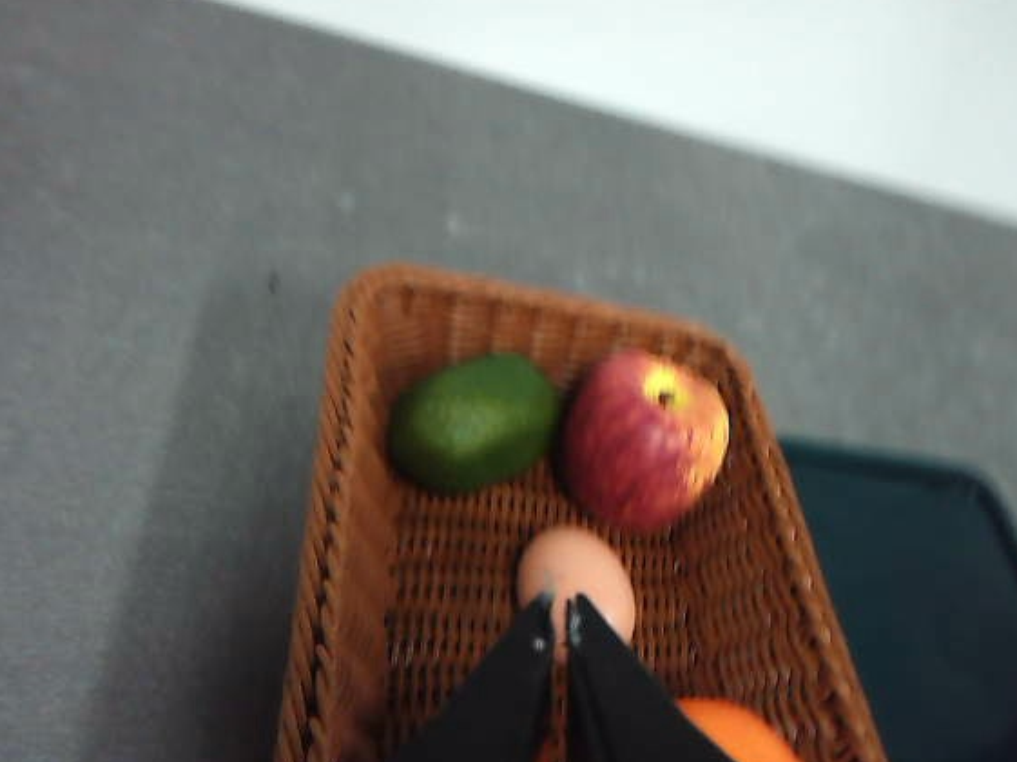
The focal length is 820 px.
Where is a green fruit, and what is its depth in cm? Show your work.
Location: (474, 425)
Edges: (390, 452), (557, 396)
Apparent size = √((557 − 390)² + (452 − 396)²) = 176 px
Real size ≈ 7.4 cm
Depth = focal length × real size ÷ apparent size = 820 × 7.4 ÷ 176 = 34.5 cm
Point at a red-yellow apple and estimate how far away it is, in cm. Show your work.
Location: (646, 429)
Edges: (608, 519), (677, 365)
Apparent size = √((677 − 608)² + (519 − 365)²) = 169 px
Real size ≈ 7.5 cm
Depth = focal length × real size ÷ apparent size = 820 × 7.5 ÷ 169 = 36.4 cm
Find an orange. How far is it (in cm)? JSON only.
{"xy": [747, 741], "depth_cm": 26.8}
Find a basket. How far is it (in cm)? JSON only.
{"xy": [405, 577], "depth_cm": 32.8}
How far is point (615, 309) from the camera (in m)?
0.40
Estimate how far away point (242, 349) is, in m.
0.39
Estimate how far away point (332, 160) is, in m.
0.51
